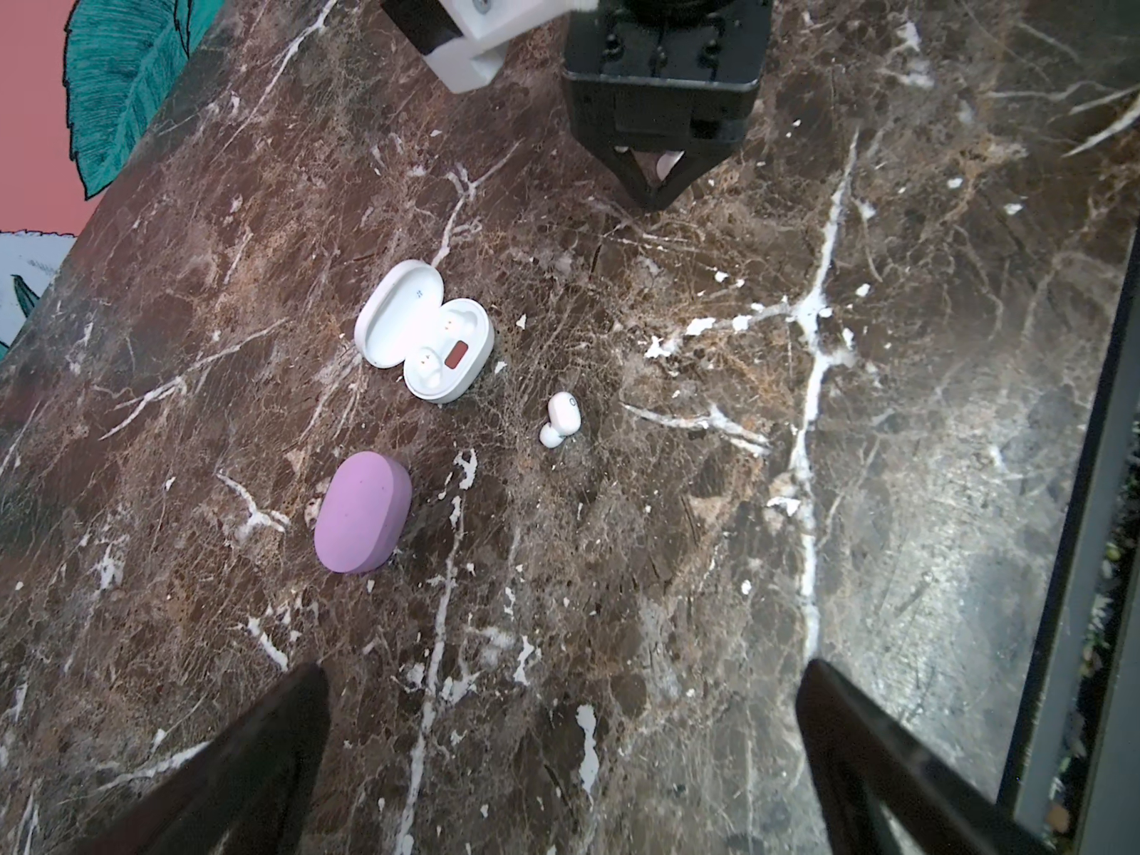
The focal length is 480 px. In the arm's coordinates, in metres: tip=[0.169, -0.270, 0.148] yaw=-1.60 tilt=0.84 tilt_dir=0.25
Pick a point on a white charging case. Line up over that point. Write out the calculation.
White charging case: at (402, 328)
Where the gripper would land: (641, 633)
Offset right in the image ≈ -0.117 m
Offset up in the image ≈ 0.147 m
Image right, in the arm's axes = (cos(yaw), sin(yaw)) = (cos(-1.60), sin(-1.60)) = (-0.029, -1.000)
Image up, in the arm's axes = (-sin(yaw), cos(yaw)) = (1.000, -0.029)
Move = offset right * image right + offset up * image up = -0.117 * (-0.029, -1.000) + 0.147 * (1.000, -0.029) = (0.150, 0.113) m
Target = tip + move = (0.169, -0.270) + (0.150, 0.113) = (0.319, -0.157) m
Distance to move = sqrt(0.150^2 + 0.113^2) = 0.188 m
Already lined up (within 0.02 m)? 0.188 >= 0.02, so no
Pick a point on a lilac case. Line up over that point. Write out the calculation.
Lilac case: at (365, 509)
Where the gripper would land: (641, 633)
Offset right in the image ≈ -0.135 m
Offset up in the image ≈ 0.055 m
Image right, in the arm's axes = (cos(yaw), sin(yaw)) = (cos(-1.60), sin(-1.60)) = (-0.029, -1.000)
Image up, in the arm's axes = (-sin(yaw), cos(yaw)) = (1.000, -0.029)
Move = offset right * image right + offset up * image up = -0.135 * (-0.029, -1.000) + 0.055 * (1.000, -0.029) = (0.059, 0.133) m
Target = tip + move = (0.169, -0.270) + (0.059, 0.133) = (0.228, -0.137) m
Distance to move = sqrt(0.059^2 + 0.133^2) = 0.145 m
Already lined up (within 0.02 m)? 0.145 >= 0.02, so no
